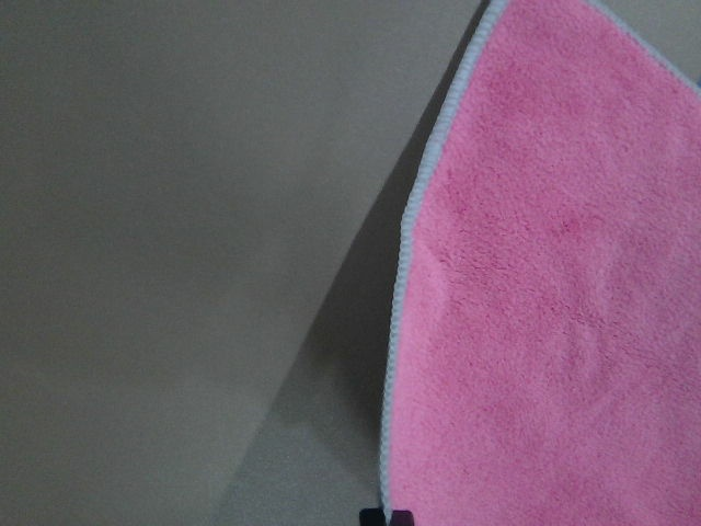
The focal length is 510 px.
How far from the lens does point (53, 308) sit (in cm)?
17.3

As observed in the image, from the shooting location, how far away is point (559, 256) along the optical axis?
0.224 metres

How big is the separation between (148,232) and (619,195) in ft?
0.659

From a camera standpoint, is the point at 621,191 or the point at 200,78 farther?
the point at 621,191

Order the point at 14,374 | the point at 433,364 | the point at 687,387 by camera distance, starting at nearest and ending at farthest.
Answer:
the point at 14,374
the point at 433,364
the point at 687,387

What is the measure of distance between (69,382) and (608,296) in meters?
0.224

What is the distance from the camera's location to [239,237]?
0.188 meters

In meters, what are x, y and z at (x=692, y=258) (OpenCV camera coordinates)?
(0.164, -0.003, 0.242)

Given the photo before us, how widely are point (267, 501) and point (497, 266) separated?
0.439 ft

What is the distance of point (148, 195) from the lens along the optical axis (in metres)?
0.178

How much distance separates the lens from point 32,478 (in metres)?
0.177

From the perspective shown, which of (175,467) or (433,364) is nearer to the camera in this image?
(175,467)

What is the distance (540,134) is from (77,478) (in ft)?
0.739

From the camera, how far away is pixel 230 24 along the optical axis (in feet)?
0.591

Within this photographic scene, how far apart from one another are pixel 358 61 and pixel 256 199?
0.215ft

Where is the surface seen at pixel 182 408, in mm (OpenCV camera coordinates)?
(-62, 53, 188)

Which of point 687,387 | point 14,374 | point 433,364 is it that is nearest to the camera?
point 14,374

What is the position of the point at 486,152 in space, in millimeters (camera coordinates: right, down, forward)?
(57, -47, 212)

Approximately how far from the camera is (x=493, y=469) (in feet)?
0.730

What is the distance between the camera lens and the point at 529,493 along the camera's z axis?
22.9cm

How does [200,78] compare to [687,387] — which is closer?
[200,78]

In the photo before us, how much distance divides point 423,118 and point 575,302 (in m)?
0.107

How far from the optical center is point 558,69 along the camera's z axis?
21.7cm
